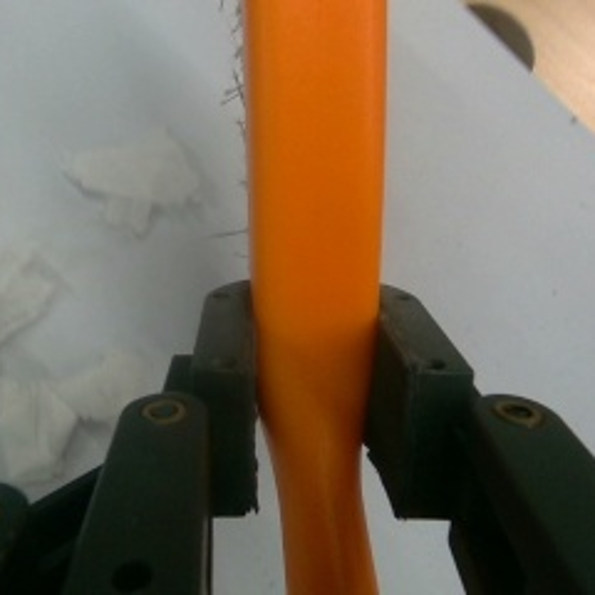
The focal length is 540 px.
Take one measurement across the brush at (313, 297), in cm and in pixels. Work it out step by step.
True span ≈ 2.1 cm
Edge pixels: (254, 297), (378, 297)
Span in the image = 378 − 254 = 124 px
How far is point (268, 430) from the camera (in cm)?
9.5
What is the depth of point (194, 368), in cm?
7.7
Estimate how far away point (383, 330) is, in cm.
8.8
